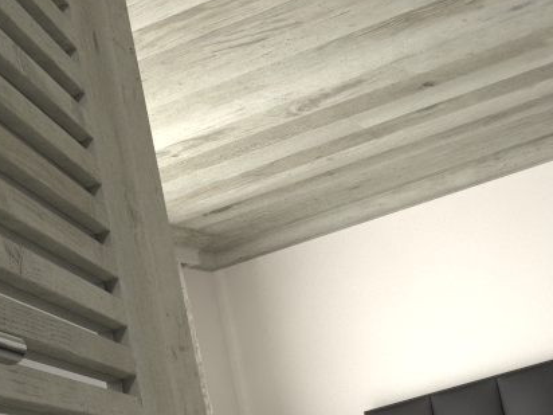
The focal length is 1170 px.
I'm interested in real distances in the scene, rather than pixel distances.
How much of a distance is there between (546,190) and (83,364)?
5.17m

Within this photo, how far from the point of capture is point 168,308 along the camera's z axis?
6.09 ft

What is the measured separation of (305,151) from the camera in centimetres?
569

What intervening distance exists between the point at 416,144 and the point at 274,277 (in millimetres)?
1541

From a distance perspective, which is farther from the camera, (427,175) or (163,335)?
(427,175)

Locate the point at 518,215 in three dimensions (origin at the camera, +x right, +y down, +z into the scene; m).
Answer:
(1.33, 0.04, 6.36)

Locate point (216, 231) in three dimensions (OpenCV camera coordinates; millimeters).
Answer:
(-322, 138, 6784)

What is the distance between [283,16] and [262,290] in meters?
3.10

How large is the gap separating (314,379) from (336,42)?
2.84 meters

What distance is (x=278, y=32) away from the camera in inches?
171

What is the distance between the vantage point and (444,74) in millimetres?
5029

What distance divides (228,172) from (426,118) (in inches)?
38.9

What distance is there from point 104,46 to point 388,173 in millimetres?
4547

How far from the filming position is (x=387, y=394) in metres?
6.60

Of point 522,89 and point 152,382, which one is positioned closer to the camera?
point 152,382

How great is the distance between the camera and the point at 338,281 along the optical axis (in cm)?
685

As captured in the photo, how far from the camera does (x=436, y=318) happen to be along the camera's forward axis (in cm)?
652

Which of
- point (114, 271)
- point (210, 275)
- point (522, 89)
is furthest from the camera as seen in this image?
point (210, 275)

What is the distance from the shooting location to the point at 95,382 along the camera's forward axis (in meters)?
1.47

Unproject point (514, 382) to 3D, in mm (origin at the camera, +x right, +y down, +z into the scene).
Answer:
(1256, 930, 6120)

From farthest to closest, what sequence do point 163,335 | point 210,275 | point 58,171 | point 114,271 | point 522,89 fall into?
point 210,275
point 522,89
point 163,335
point 114,271
point 58,171

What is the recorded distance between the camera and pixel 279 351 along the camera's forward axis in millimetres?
6972

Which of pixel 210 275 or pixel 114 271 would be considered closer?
pixel 114 271
